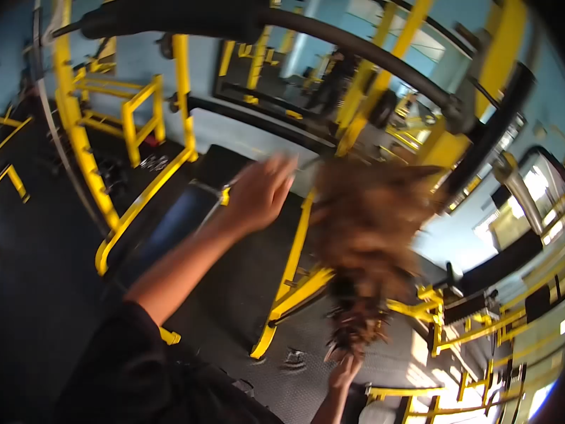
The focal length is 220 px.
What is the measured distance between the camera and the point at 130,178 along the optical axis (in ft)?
5.007

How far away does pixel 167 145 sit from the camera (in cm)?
200.7

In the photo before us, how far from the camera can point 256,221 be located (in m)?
0.364

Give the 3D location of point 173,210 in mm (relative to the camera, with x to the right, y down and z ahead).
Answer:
(-618, -9, 1135)

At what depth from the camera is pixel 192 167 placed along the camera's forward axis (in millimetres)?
1706

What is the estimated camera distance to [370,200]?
164mm

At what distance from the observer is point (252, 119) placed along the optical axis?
62.70 inches

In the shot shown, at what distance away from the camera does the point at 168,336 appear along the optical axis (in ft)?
3.280

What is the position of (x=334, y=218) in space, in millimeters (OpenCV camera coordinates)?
(49, 6, 201)

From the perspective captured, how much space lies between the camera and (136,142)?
1540 millimetres

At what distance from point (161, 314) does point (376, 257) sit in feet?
1.064

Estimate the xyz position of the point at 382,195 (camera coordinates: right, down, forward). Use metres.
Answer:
(0.079, -0.013, 0.158)

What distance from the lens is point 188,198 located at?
1.188 metres
